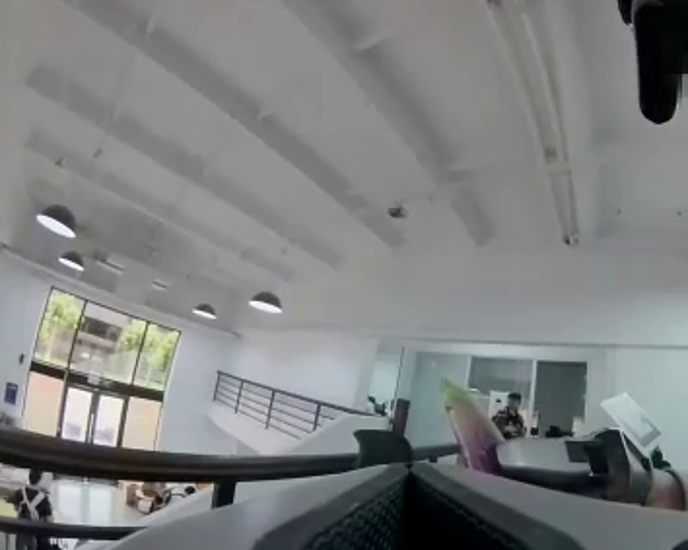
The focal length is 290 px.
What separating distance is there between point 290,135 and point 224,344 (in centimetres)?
566.8

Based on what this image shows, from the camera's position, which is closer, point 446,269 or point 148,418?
point 446,269

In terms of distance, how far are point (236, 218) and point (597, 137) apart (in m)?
4.831

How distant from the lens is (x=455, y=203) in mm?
3158

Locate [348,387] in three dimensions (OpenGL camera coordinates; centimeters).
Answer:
(3.5, -180.5, -450.8)

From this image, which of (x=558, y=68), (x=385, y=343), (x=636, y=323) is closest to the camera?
(x=558, y=68)

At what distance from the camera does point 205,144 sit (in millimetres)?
3649

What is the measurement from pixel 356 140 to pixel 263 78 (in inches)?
44.18

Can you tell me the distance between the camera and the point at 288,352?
19.010 ft

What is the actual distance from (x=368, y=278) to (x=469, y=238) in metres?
1.865

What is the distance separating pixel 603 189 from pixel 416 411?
4383 millimetres

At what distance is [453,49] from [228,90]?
2.281 metres

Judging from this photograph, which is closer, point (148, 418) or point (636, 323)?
point (636, 323)

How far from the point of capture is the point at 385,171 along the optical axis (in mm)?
3349

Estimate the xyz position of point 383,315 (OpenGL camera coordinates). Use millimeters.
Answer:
(601, -625, -4442)

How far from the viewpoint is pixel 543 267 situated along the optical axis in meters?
3.021

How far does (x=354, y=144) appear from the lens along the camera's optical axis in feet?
10.286

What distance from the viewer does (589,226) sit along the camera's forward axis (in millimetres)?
2469

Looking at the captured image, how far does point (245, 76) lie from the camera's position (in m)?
2.705

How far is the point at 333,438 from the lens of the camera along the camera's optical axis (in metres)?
2.858

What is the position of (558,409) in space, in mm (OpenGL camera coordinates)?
(3206, -2011, -3348)

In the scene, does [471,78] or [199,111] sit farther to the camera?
[199,111]

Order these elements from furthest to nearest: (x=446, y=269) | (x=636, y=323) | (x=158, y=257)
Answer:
(x=158, y=257), (x=446, y=269), (x=636, y=323)
